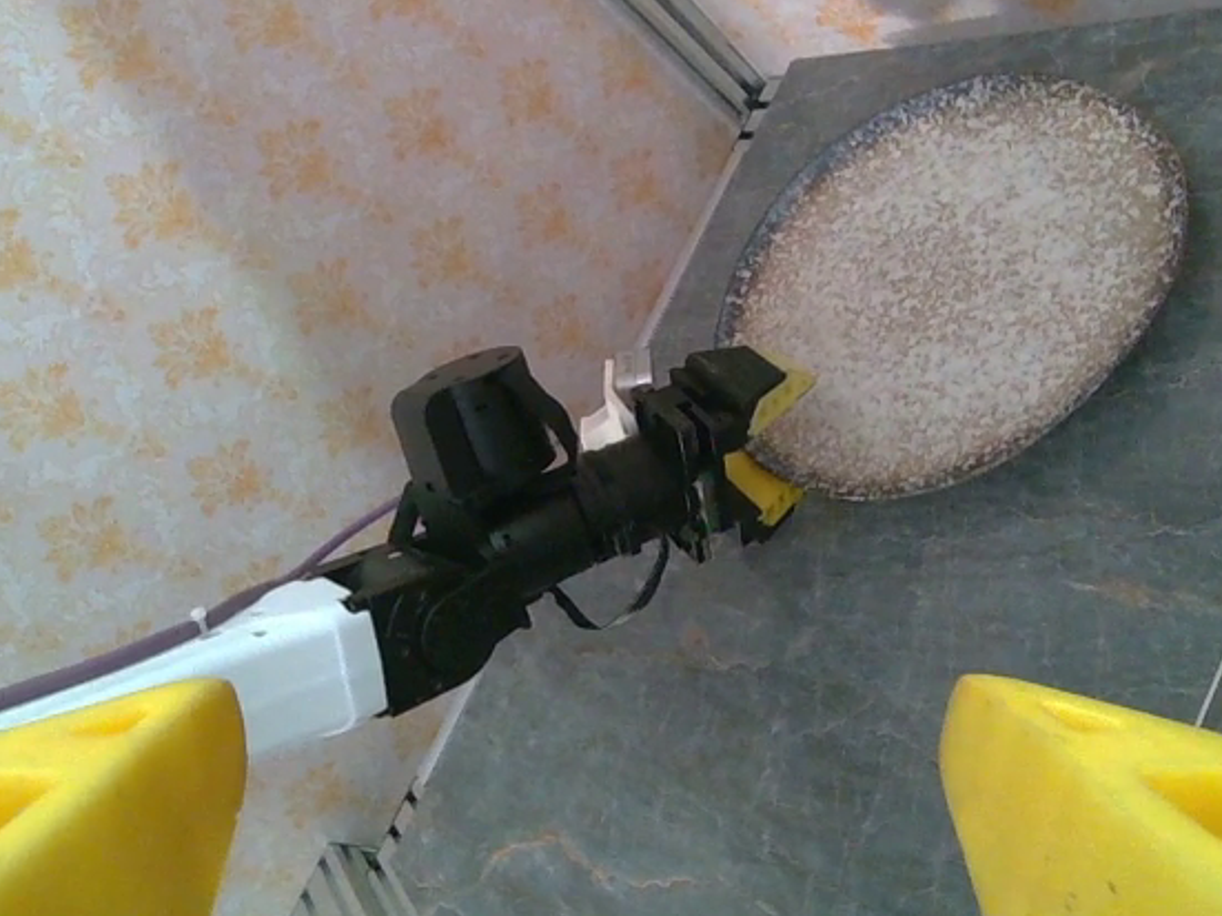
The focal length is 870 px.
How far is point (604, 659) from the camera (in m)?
0.58
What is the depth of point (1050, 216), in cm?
46.1
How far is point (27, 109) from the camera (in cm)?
49.5
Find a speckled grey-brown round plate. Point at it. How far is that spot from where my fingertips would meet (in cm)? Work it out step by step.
Where the fingertips would meet: pixel (593, 718), depth ≈ 9.3 cm
Speckled grey-brown round plate: pixel (968, 256), depth ≈ 48.9 cm
Forward = object depth - fingertip depth = 48.9 - 9.3 = 39.6 cm
Right of the fingertips ≈ 21.4 cm
Down from the fingertips ≈ -11.2 cm
Straight-line distance = sqrt(forward^2 + right^2 + down^2) = sqrt(39.6^2 + 21.4^2 + (-11.2)^2) = 46.4 cm
